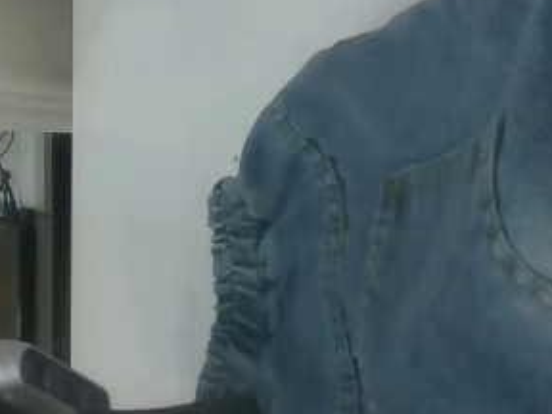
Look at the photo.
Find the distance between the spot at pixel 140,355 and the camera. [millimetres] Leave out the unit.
753
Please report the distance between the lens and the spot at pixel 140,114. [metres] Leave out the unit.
0.746
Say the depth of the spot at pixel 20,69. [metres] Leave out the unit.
0.959
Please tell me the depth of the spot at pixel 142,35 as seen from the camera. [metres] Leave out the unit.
0.741
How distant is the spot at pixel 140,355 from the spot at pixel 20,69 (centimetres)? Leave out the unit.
31.9
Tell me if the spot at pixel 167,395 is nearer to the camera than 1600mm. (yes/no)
Yes.
